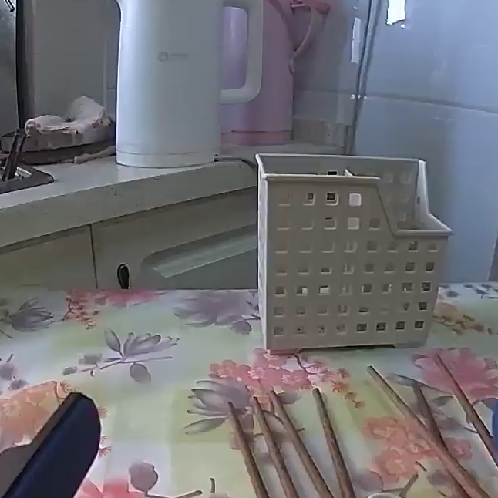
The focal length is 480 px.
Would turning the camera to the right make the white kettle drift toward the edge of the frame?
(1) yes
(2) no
(1) yes

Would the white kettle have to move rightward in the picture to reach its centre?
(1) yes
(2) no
(1) yes

